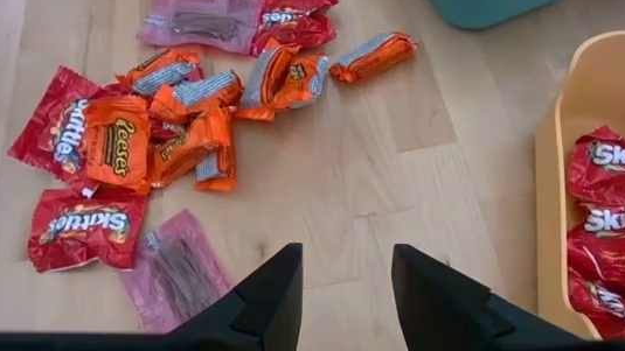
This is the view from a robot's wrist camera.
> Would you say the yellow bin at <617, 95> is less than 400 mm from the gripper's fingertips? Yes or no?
yes
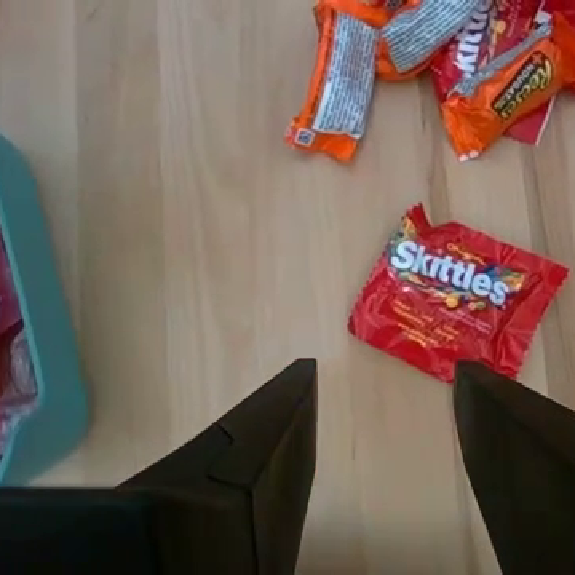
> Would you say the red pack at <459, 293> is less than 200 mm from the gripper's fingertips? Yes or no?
yes
